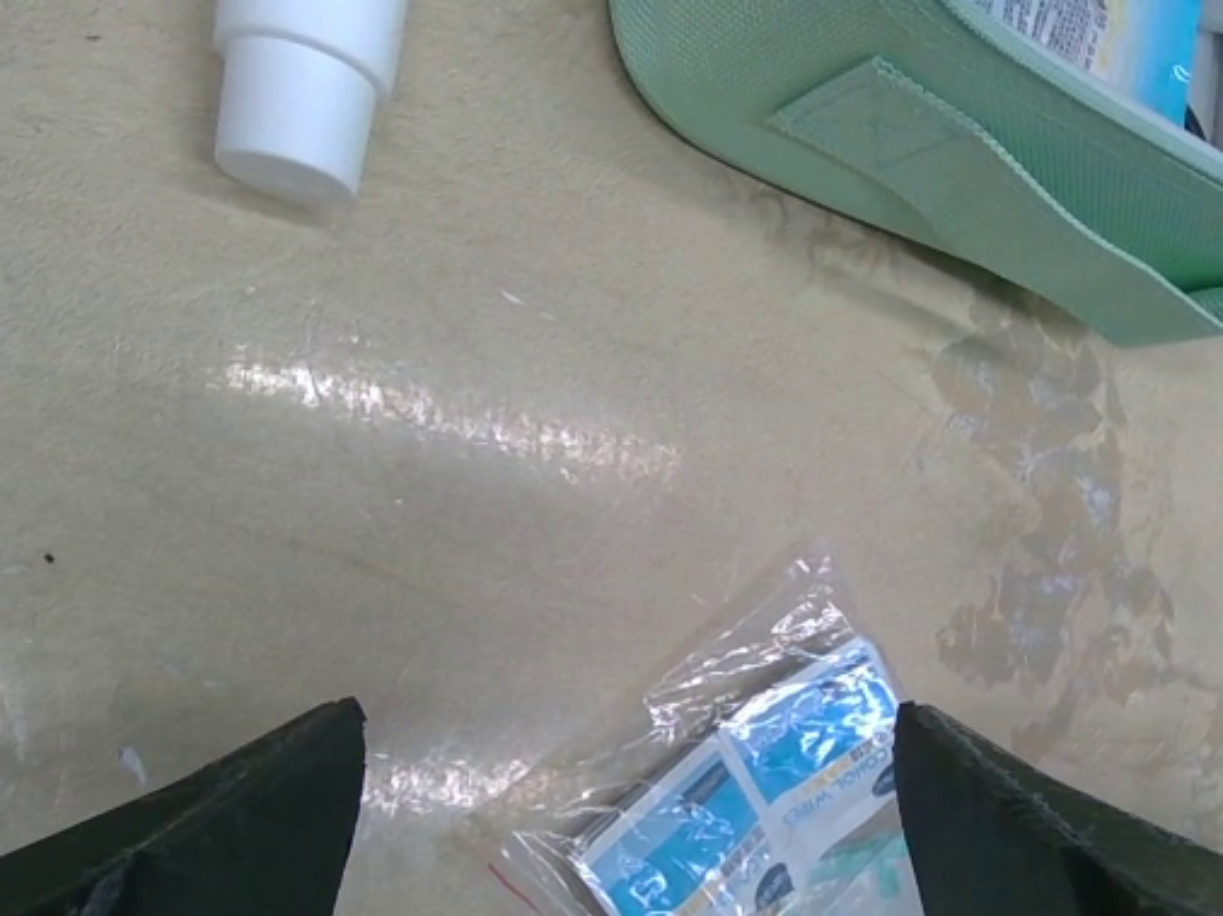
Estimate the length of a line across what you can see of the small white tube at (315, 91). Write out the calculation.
Real span ≈ 2.9 cm
Endpoints: (223, 91), (392, 91)
Span in the image = 392 - 223 = 169 px
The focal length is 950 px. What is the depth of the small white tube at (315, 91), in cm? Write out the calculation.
Distance = focal length × real span / span in the image = 950 × 2.9 / 169 = 16.3 cm
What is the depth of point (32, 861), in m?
0.085
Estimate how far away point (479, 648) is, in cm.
21.4
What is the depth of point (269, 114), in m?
0.162
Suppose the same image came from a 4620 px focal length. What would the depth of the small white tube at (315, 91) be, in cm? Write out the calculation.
Distance = focal length × real span / span in the image = 4620 × 2.9 / 169 = 79.3 cm
